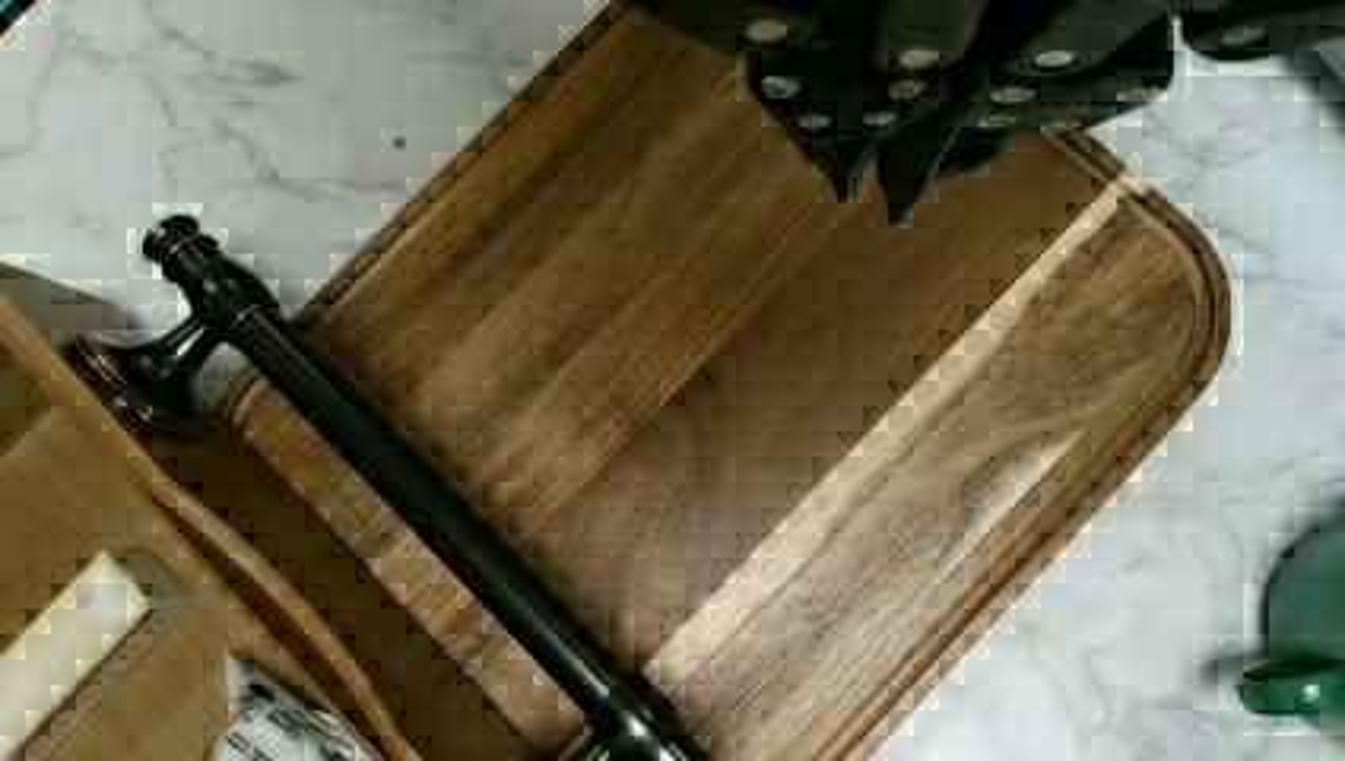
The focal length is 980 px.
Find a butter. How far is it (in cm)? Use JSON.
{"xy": [65, 632], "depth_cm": 38.5}
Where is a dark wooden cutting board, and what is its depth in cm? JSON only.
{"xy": [762, 413], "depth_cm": 42.6}
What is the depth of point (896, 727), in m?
0.41
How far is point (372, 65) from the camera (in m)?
0.48
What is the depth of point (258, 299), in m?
0.38
